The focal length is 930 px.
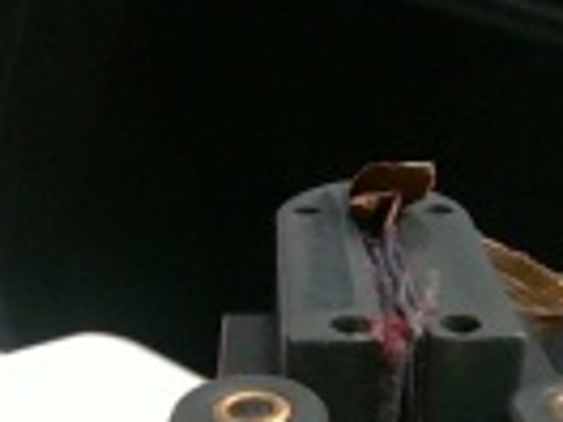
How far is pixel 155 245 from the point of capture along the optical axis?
1460 millimetres

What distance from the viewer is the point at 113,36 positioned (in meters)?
1.461

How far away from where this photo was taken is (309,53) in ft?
4.415

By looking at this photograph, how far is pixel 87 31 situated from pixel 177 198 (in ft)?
1.001

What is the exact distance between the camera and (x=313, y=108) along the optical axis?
1352 mm

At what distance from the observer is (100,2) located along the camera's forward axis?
1468mm

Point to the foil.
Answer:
(390, 176)

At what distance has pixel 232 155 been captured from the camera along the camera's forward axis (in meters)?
1.402

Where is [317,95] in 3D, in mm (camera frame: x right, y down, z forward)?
(52, -166, 1347)

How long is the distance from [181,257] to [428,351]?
1.376 metres

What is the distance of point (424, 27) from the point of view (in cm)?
127.6

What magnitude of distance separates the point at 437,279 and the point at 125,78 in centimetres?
140.8

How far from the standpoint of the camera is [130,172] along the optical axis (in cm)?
146.7

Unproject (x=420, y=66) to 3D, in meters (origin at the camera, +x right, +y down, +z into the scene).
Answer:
(0.191, -0.200, 1.287)

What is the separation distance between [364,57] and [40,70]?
0.533m
